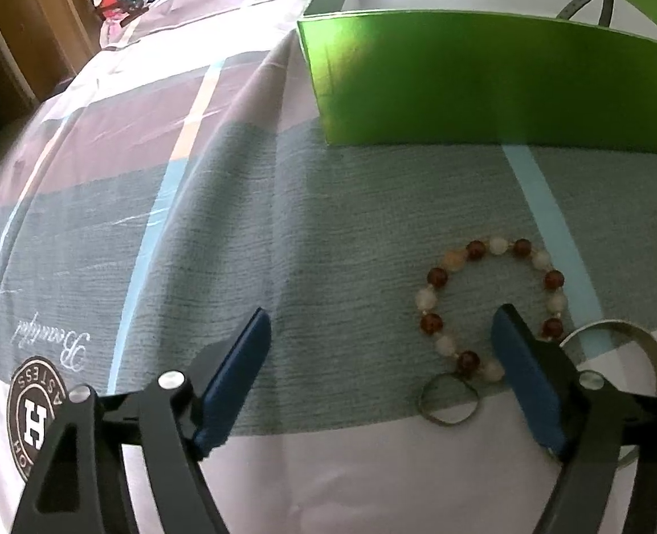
Taking the spot at x=472, y=431 as the reference, how far behind it is the spot at x=456, y=316 in depth? Reply in plain English.
Answer: Along the depth axis, the spot at x=456, y=316 lies beyond the spot at x=472, y=431 by 2.0 centimetres.
What depth does the camera see the spot at x=195, y=374 at? Reply in plain English.
Answer: The depth of the spot at x=195, y=374 is 8.5 centimetres.
Determine whether the spot at x=463, y=460 or the spot at x=276, y=380 is closer to the camera. Reply in plain English.
Answer: In the comparison between the spot at x=463, y=460 and the spot at x=276, y=380, the closer to the camera is the spot at x=463, y=460.
Looking at this photo, what's the depth of the spot at x=336, y=75? Reply in plain English.
Answer: The camera is separated from the spot at x=336, y=75 by 13.5 centimetres.
Give me the depth of the spot at x=640, y=174. Reply in plain English.
Answer: The spot at x=640, y=174 appears at a camera distance of 13.0 centimetres.
